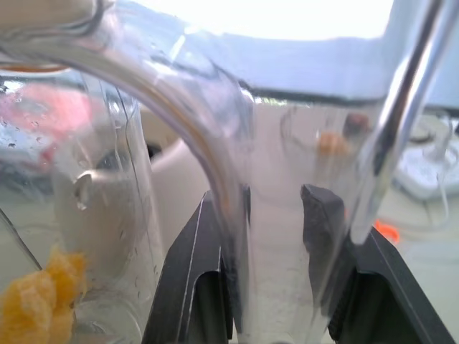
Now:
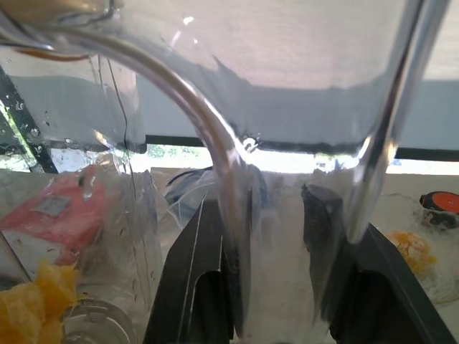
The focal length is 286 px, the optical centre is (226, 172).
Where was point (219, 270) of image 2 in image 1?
on the gripper
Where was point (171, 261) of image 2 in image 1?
on the gripper
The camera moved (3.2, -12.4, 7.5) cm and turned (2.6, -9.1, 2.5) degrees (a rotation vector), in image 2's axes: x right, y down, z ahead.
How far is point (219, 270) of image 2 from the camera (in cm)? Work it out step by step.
Same point in image 1: it moves with the camera, so can't triangulate
Depth by eye: about 6.3 cm
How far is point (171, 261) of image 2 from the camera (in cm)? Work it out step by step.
Same point in image 1: it moves with the camera, so can't triangulate
Depth by eye: about 6.3 cm
